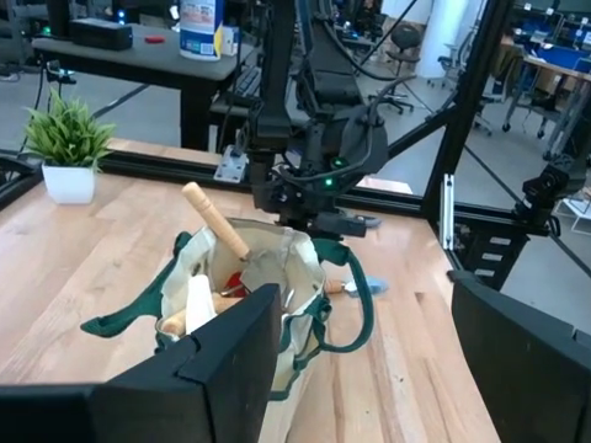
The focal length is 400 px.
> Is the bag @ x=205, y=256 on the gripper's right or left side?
left
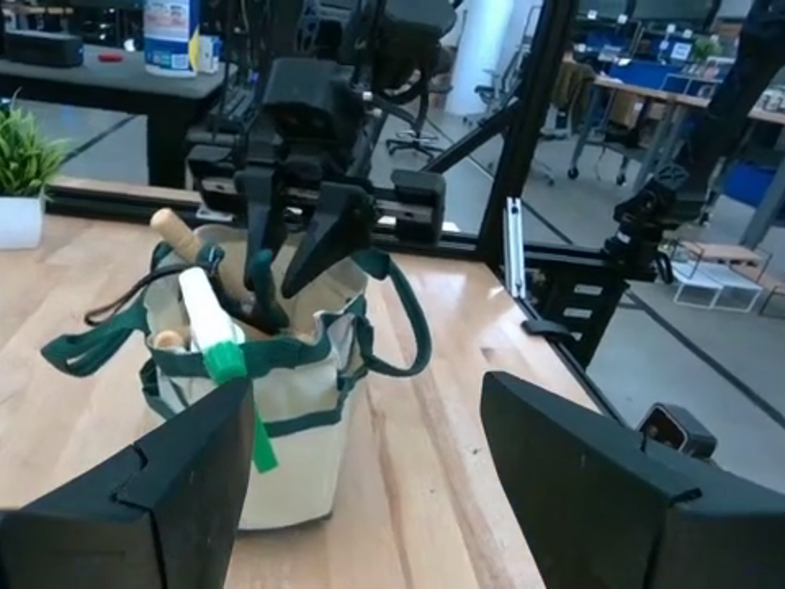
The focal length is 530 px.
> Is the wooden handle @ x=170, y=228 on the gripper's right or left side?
left
